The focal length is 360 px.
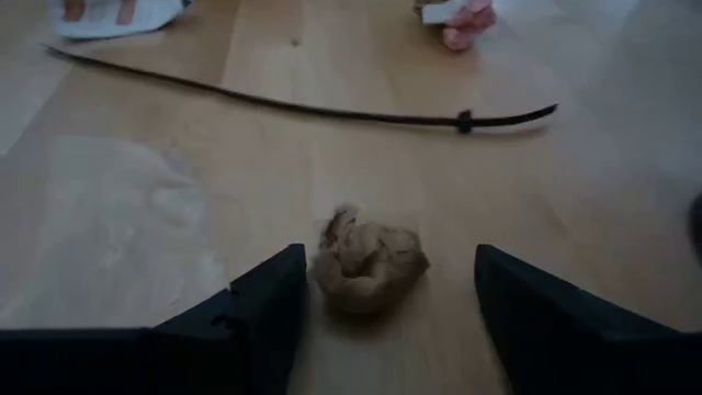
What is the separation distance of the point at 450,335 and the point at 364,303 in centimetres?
2.8

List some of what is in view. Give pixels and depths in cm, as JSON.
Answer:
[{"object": "small brown wad", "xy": [368, 266], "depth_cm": 9.2}]

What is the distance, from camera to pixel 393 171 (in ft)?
0.463

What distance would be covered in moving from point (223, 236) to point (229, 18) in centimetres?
17.4

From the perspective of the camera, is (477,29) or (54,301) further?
(477,29)

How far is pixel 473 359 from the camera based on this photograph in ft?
0.315

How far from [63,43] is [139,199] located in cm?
15.7

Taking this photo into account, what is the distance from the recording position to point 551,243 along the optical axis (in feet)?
0.392

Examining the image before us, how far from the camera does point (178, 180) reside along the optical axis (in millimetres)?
140

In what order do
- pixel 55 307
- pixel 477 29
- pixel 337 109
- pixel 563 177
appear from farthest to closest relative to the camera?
pixel 477 29, pixel 337 109, pixel 563 177, pixel 55 307

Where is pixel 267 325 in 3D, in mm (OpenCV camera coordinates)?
(-18, 26, 72)

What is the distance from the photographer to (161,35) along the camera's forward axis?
0.219 m

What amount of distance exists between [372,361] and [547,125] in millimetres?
129

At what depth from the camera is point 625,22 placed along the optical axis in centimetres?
22.2

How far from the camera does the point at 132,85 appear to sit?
18.4 cm

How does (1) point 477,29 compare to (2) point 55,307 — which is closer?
(2) point 55,307

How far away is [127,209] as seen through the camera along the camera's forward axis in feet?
0.432

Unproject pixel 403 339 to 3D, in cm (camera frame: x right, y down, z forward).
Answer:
(1.4, 3.9, 10.0)
